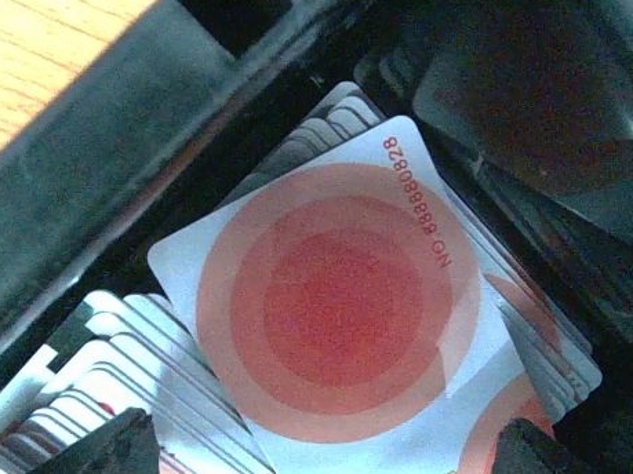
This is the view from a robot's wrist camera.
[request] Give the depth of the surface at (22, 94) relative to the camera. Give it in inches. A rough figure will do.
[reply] 4 inches.
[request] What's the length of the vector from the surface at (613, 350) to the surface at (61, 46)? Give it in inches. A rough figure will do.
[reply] 5 inches.
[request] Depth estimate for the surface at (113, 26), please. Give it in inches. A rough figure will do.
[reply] 4 inches.
